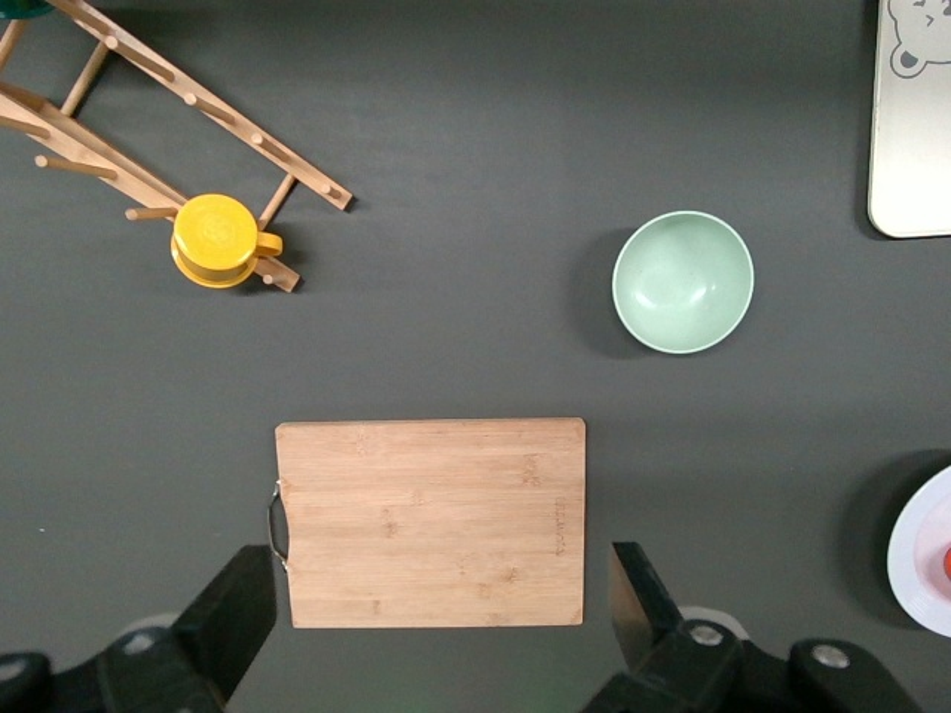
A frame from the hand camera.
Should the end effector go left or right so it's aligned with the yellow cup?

left

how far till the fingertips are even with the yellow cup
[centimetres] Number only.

33.8

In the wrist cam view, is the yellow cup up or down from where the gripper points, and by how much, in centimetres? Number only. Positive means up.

13.4

